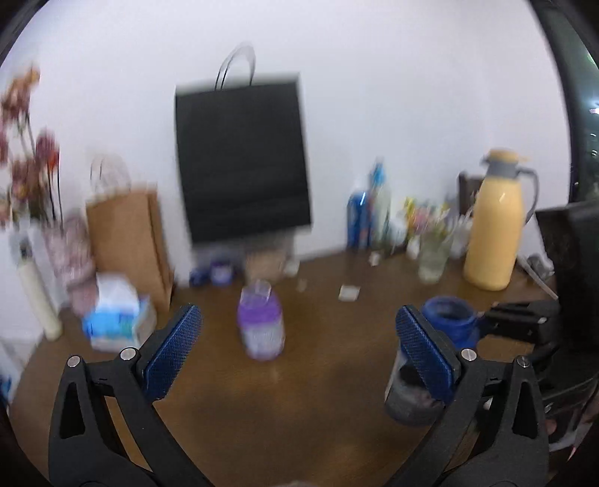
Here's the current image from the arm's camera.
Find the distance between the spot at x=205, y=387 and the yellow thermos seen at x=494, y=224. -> It comes to 24.2 in.
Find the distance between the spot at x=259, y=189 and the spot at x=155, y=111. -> It comes to 13.2 in.
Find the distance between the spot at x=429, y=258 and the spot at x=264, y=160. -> It comes to 16.5 in.
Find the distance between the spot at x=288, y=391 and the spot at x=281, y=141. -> It comes to 17.0 in.
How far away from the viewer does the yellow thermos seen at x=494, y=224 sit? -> The camera is 14.3 in from the yellow thermos seen at x=494, y=224.
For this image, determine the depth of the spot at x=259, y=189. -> About 17.5 in from the camera.
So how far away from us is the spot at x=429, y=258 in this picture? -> Around 18.5 in.
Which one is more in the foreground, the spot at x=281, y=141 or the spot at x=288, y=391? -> It looks like the spot at x=288, y=391 is nearer.
